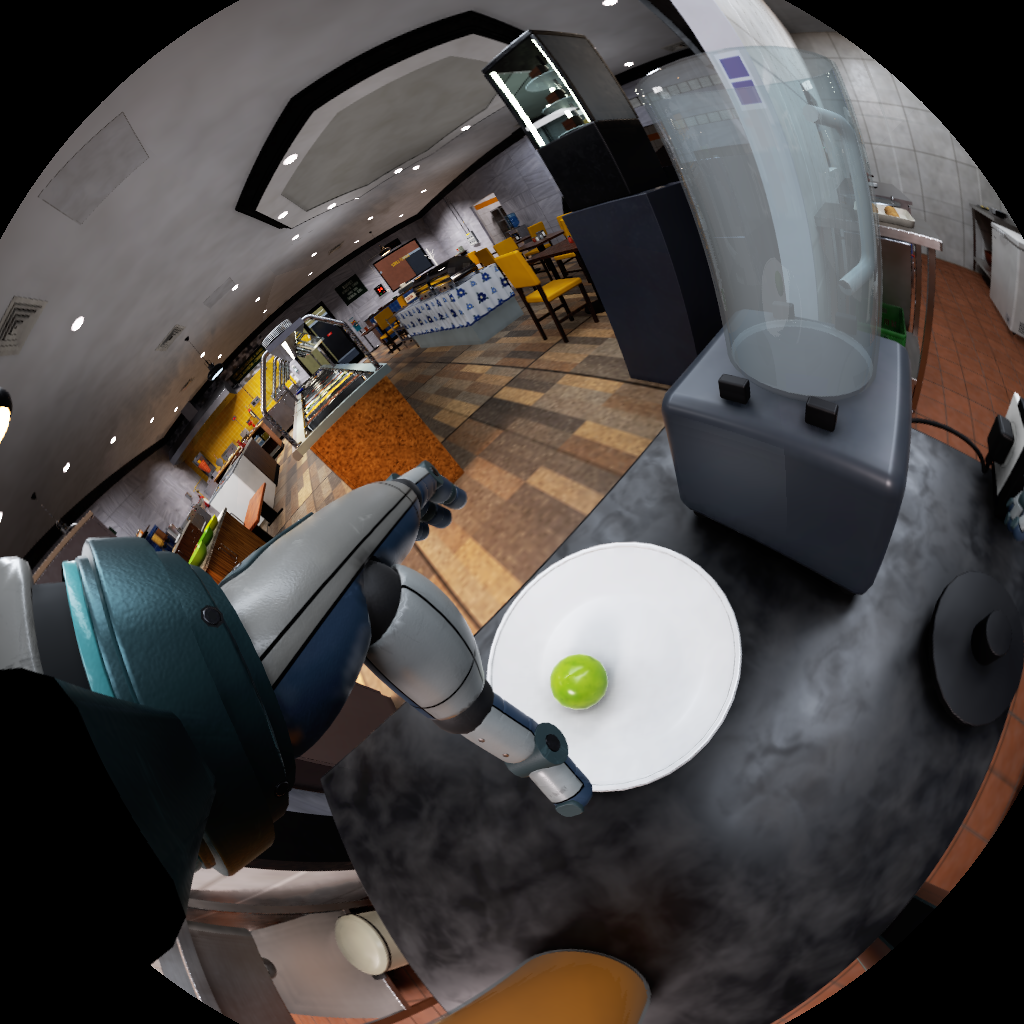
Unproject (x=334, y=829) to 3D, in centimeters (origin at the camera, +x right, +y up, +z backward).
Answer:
(-47.5, -85.0, -57.2)

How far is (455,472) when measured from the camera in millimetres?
2225

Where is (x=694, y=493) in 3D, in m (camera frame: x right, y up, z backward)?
(0.154, 0.016, -0.268)

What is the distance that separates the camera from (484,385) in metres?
3.039

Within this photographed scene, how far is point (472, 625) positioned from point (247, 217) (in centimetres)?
436.0

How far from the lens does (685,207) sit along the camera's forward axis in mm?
1067

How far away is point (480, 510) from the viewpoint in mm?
1943

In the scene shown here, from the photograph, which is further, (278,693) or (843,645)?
(843,645)

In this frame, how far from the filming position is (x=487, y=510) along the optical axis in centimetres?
191.4

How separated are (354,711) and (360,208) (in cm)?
738.0

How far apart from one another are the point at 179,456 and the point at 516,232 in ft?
34.367

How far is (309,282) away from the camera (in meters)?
7.268

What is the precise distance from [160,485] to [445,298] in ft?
26.586

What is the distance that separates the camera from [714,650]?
8.43 inches

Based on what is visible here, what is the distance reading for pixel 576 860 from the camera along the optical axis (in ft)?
0.541

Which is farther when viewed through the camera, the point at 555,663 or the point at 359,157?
the point at 359,157

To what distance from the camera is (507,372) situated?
9.802 feet

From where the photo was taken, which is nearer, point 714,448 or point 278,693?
point 278,693

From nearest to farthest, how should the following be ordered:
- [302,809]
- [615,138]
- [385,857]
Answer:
[385,857] → [302,809] → [615,138]

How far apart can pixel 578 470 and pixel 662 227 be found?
4.169 ft

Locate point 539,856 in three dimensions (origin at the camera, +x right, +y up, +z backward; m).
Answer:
(0.021, -0.268, -0.177)

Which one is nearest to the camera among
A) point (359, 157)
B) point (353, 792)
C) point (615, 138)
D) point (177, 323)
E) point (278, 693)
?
point (278, 693)

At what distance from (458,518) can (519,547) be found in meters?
0.515
